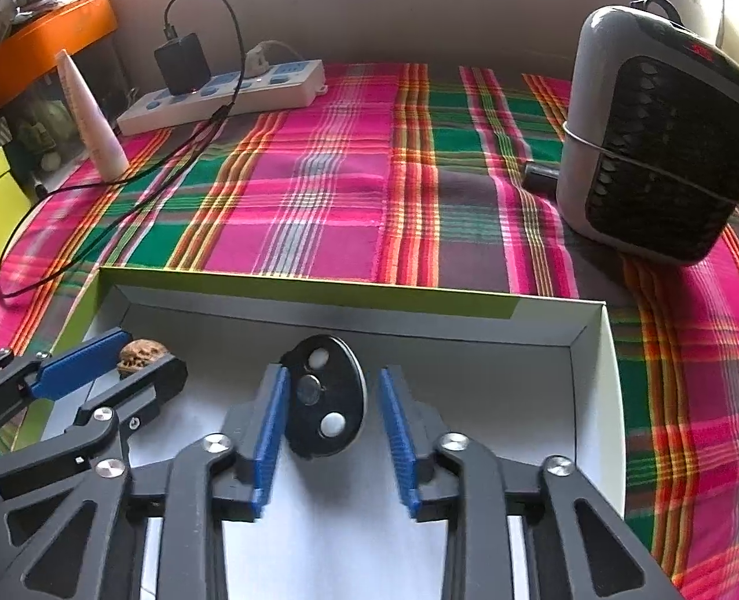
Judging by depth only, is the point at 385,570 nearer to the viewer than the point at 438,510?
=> nope
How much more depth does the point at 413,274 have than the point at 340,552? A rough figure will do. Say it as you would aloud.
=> three inches
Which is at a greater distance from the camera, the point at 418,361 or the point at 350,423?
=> the point at 418,361
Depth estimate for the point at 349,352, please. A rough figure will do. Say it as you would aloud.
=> five inches
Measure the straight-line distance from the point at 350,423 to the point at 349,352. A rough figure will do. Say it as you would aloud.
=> one inch
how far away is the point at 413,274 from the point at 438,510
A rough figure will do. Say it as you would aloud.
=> five inches
